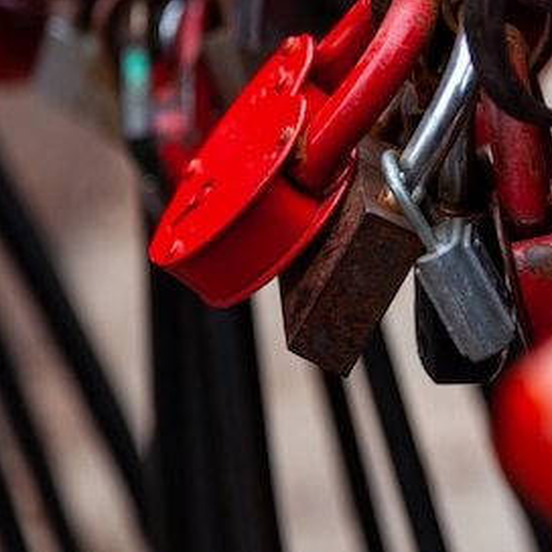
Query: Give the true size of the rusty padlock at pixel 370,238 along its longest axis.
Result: 3.0 in
